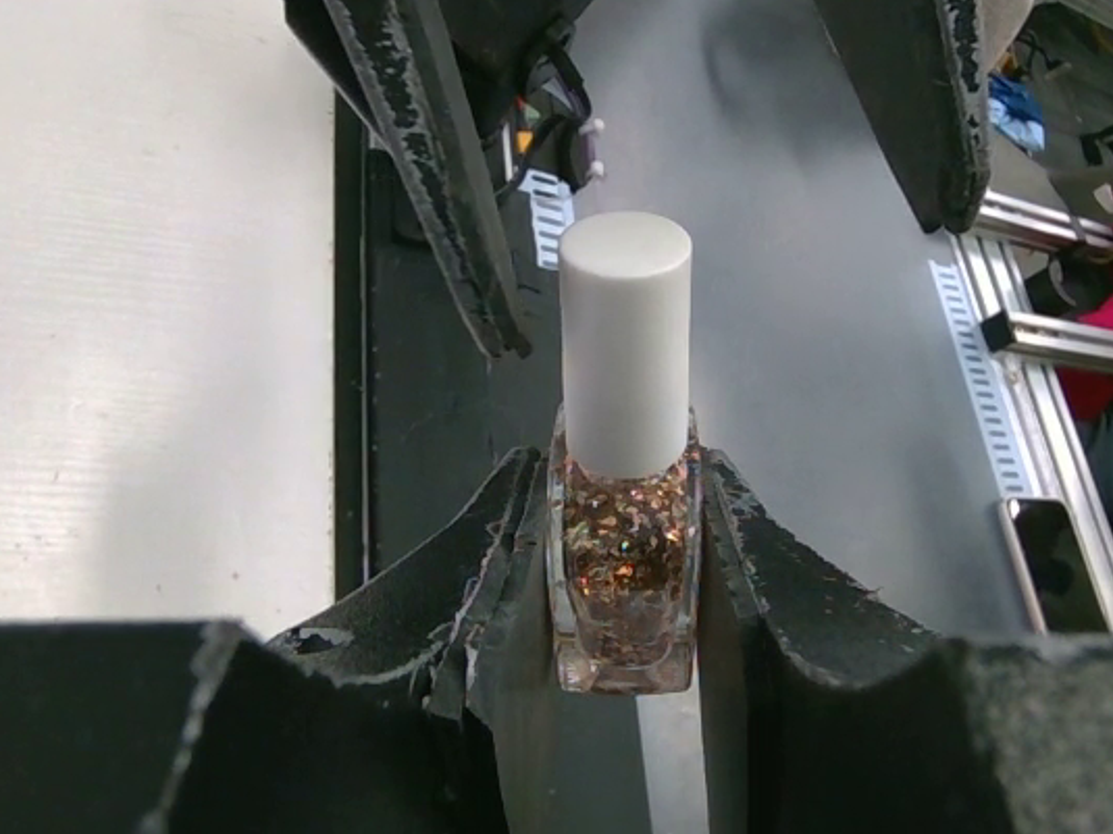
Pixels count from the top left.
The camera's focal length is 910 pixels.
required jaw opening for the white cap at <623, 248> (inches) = 0.6
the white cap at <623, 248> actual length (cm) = 3.4
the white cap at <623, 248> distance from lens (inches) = 4.1
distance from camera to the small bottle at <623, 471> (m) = 0.116
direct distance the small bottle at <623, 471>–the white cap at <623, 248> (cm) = 3.0
